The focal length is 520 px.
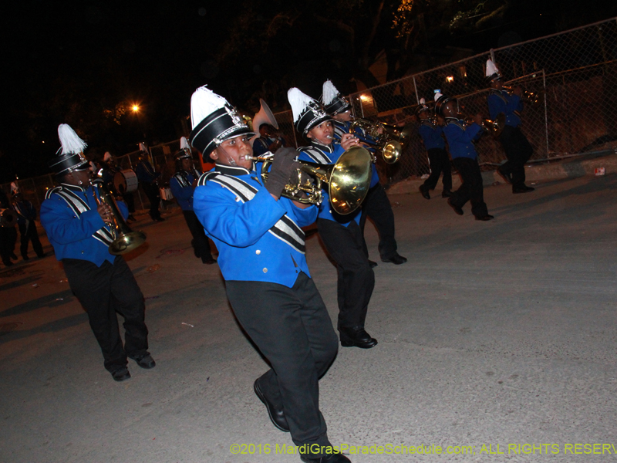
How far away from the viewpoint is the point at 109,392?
15.3 feet

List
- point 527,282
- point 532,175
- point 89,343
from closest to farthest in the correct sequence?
point 527,282 → point 89,343 → point 532,175

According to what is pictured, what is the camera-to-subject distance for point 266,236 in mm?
2940

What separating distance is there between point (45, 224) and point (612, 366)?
4511 millimetres

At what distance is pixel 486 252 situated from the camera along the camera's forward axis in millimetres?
6392

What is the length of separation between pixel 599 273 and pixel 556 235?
148 centimetres

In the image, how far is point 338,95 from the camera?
20.6 feet

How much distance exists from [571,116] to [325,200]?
9169mm

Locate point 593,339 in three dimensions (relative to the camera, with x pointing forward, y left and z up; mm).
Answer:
(3835, -2078, -785)

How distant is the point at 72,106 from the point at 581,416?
88.6 feet

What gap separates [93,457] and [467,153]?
6.41 meters

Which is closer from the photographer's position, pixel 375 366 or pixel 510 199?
pixel 375 366

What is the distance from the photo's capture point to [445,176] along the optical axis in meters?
10.4

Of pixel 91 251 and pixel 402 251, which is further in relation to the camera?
pixel 402 251

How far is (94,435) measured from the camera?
394 cm

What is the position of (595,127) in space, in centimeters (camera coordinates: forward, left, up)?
(1122, -613, 221)

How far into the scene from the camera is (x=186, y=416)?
3964mm

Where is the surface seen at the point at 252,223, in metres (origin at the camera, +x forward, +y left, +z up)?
(2.71, 0.29, 0.04)

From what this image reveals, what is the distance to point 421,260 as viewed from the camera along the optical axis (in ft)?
22.0

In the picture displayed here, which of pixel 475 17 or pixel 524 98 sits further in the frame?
pixel 475 17

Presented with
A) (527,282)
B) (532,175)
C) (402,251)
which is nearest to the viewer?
(527,282)

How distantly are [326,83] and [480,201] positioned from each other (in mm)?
3069

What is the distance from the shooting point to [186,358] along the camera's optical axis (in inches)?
201
